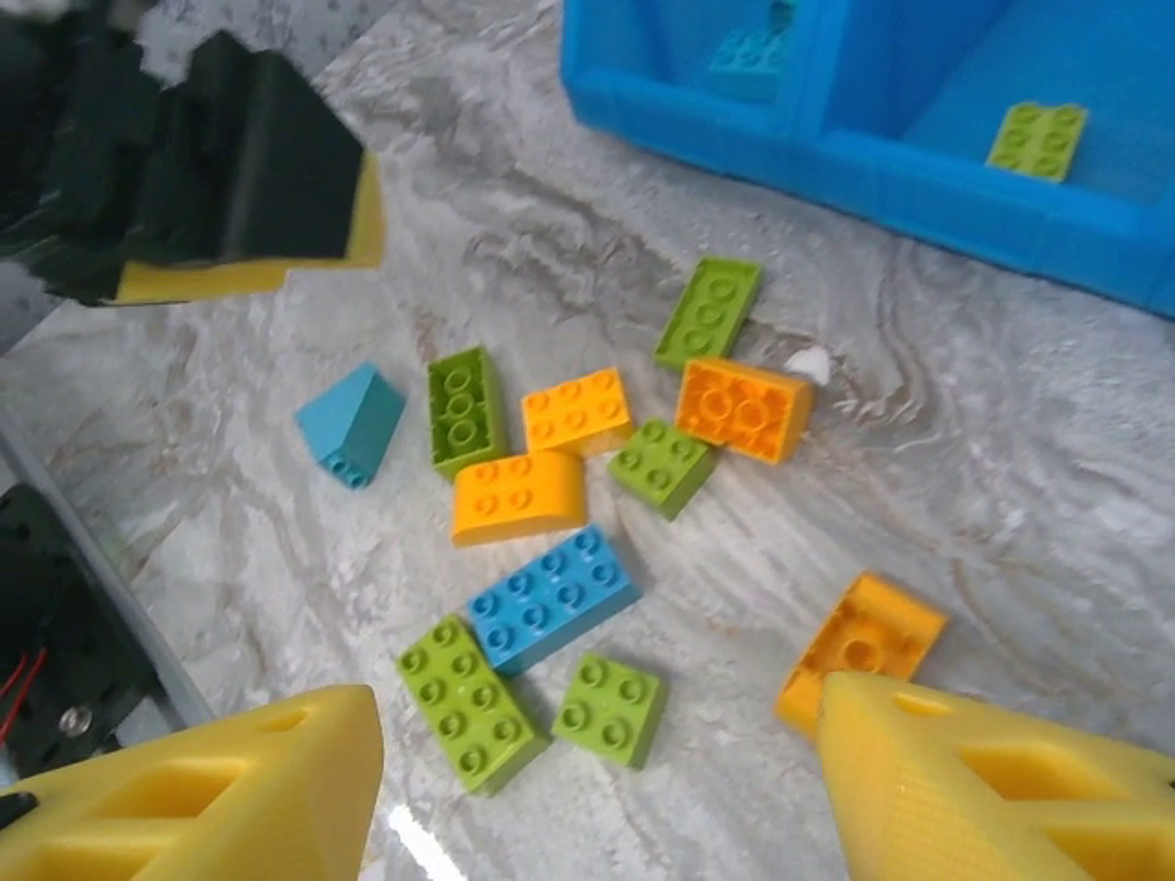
Q1. If this photo were flipped left-to-right, would the orange brick at (744, 408) appear to the left or right of the small green brick at (491, 742)?
A1. left

Q2. A scan reads the image's pixels row by row starting from the bottom. Which does it reach first, the small green brick at (491, 742) or the blue brick at (577, 586)?
A2. the small green brick

